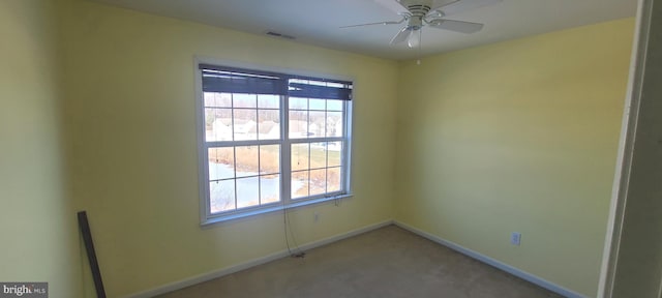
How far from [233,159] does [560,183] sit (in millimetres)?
3044

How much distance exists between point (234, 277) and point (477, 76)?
10.7 feet

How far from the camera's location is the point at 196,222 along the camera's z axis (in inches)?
106

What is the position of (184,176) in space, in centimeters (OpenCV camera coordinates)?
(-130, 24, 259)

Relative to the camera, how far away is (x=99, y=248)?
7.46ft

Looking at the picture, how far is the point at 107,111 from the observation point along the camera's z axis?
221cm

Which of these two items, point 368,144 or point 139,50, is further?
point 368,144

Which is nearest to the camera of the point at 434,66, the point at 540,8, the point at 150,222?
the point at 540,8

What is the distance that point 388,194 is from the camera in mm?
4195

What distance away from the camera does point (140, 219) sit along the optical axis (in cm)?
242

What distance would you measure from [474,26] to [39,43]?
98.0 inches

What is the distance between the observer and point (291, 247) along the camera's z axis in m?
3.29

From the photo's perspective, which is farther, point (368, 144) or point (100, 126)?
point (368, 144)

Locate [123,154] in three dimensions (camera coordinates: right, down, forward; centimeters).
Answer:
(-164, 4, 230)

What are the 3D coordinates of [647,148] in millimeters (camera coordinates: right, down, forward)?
(387, -1, 356)

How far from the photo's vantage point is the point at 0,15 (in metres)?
1.16

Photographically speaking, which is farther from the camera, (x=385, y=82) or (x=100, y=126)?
(x=385, y=82)

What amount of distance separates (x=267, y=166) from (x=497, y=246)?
2597mm

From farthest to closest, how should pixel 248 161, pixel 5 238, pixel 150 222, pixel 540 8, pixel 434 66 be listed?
pixel 434 66, pixel 248 161, pixel 150 222, pixel 540 8, pixel 5 238

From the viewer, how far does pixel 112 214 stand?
230 cm

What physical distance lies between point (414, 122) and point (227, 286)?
2879 millimetres

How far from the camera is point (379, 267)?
3066 mm

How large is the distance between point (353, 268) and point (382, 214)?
4.16 feet
